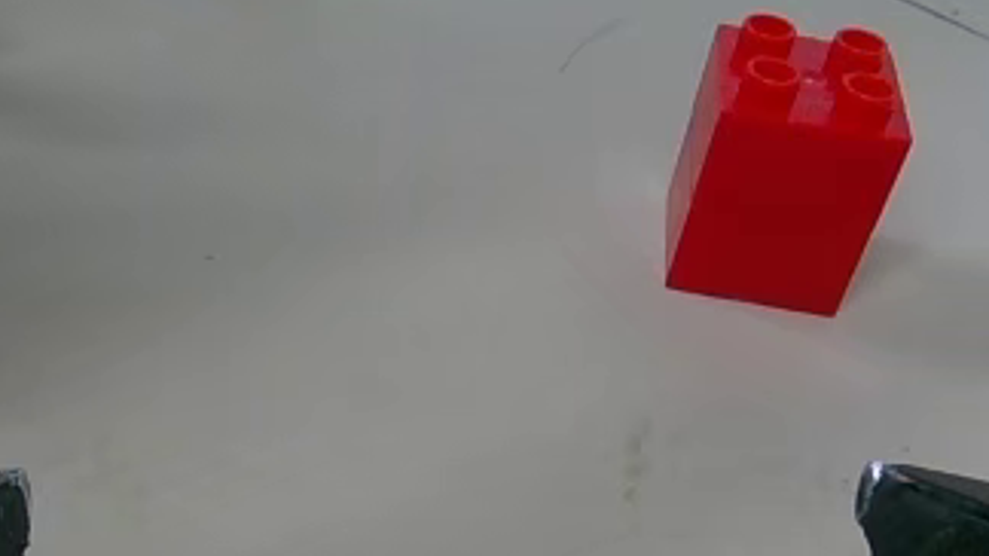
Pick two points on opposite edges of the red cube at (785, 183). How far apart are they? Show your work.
Real size ≈ 4.6 cm
Endpoints: (750, 300), (828, 40)
Size in the image = √((828 - 750)² + (300 - 40)²) = 271 px
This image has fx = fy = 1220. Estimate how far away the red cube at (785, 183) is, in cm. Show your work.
Depth = focal length · real size / size in the image = 1220 · 4.6 / 271 = 20.7 cm
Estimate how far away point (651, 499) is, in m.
0.17
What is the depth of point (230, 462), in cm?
17.2
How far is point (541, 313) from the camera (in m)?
0.20
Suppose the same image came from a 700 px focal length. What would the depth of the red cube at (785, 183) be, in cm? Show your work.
Depth = focal length · real size / size in the image = 700 · 4.6 / 271 = 11.9 cm
